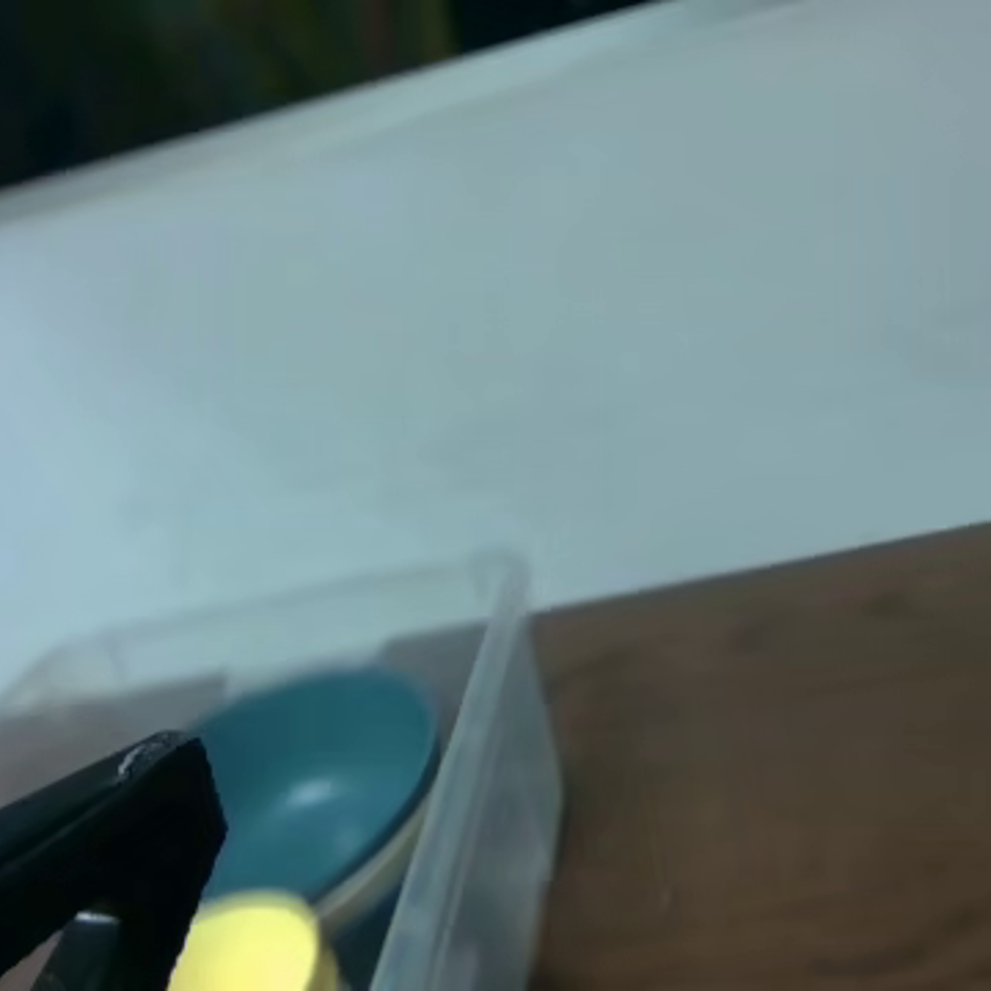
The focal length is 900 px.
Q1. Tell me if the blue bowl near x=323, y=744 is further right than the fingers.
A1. no

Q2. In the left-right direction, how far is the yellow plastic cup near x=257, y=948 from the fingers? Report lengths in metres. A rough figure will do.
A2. About 0.11m left.

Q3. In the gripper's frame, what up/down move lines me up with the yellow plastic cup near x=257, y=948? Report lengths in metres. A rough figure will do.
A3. It's 0.16m down in the gripper's frame.

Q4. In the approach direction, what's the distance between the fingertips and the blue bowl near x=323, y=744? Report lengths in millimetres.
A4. It's 278mm.

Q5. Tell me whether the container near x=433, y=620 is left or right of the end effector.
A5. Left, that's it.

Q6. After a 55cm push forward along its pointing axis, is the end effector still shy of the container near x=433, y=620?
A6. no

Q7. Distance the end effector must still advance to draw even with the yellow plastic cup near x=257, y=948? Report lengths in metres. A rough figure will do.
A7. Approximately 0.11m.

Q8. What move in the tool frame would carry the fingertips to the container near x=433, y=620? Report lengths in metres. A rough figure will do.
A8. Shift 0.10m left, 0.17m down and 0.31m forward.

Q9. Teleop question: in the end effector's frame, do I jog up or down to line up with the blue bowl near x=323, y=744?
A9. Move down.

